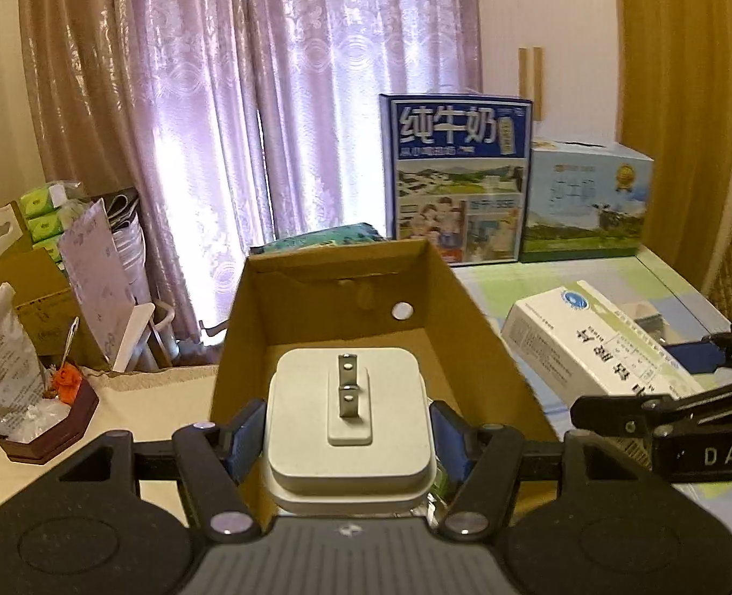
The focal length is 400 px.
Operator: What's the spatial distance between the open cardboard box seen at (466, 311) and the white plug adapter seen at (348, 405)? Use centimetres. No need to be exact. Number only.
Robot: 25
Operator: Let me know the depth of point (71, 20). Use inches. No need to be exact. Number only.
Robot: 39
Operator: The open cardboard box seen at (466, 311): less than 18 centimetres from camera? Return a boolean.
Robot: false
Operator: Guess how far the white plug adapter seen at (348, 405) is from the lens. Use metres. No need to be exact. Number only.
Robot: 0.13
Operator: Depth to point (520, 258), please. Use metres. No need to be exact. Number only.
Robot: 0.66
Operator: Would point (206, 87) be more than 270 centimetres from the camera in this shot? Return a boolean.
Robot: false
